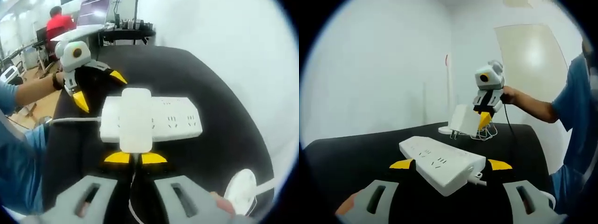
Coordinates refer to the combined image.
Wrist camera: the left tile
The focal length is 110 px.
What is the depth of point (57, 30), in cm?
92.3
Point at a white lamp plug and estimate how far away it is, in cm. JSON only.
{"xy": [135, 119], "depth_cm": 10.9}
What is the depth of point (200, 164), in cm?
16.1
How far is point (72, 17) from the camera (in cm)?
105.1
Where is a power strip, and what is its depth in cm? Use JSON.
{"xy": [176, 118], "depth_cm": 20.1}
